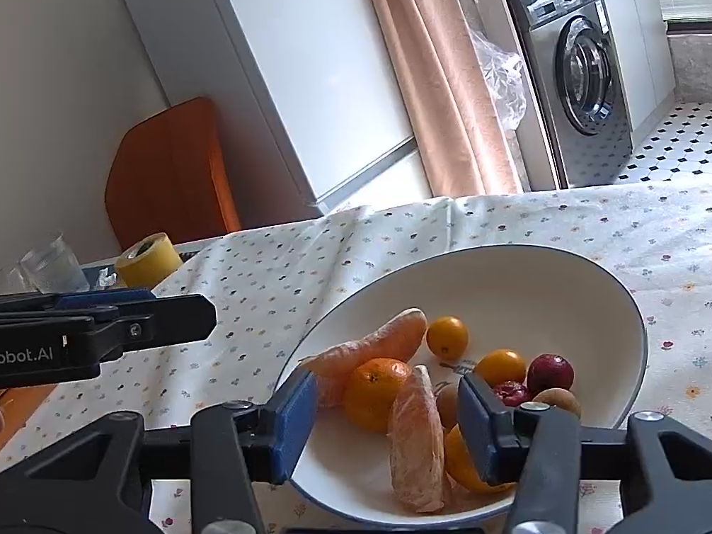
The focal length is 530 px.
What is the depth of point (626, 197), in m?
0.415
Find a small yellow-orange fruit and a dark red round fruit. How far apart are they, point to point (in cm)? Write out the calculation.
Small yellow-orange fruit: at (447, 336), depth ≈ 31.0 cm
Dark red round fruit: at (549, 371), depth ≈ 25.0 cm
Gap in the image plane ≈ 4.6 cm
Depth gap = 31.0 − 25.0 = 6.0 cm
Distance = √(gap in the image plane² + depth gap²) = √(4.6² + 6.0²) = 7.6 cm
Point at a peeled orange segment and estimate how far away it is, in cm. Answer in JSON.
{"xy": [415, 457], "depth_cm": 22.2}
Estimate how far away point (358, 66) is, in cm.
114.7
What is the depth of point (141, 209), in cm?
126.5
